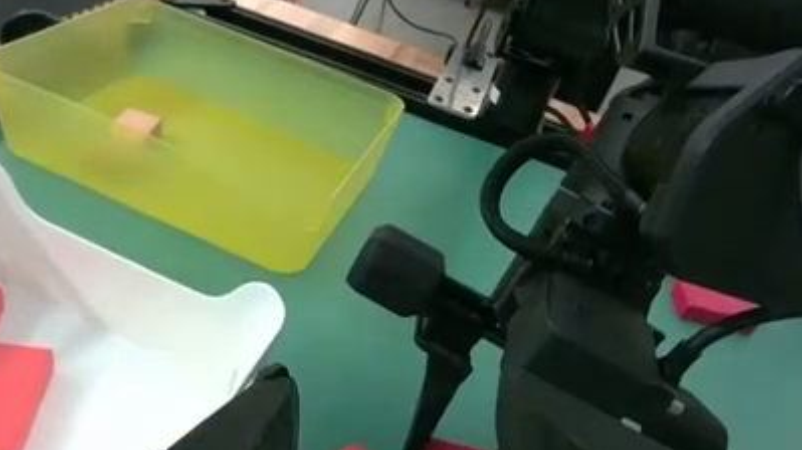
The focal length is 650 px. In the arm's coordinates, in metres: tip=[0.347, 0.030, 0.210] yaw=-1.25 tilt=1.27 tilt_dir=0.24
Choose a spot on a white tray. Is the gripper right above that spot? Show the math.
White tray: at (159, 346)
Going straight down, the gripper lands: below the picture
Offset right in the picture ≈ -0.066 m
Offset up in the picture ≈ 0.185 m
Picture right, in the arm's axes = (cos(yaw), sin(yaw)) = (cos(-1.25), sin(-1.25)) = (0.315, -0.949)
Picture up, in the arm's axes = (-sin(yaw), cos(yaw)) = (0.949, 0.315)
Move = offset right * picture right + offset up * picture up = -0.066 * (0.315, -0.949) + 0.185 * (0.949, 0.315) = (0.155, 0.121) m
Target = tip + move = (0.347, 0.030) + (0.155, 0.121) = (0.502, 0.151) m
Length of the move = sqrt(0.155^2 + 0.121^2) = 0.197 m
Lined up (within 0.02 m)? 0.197 >= 0.02, so no
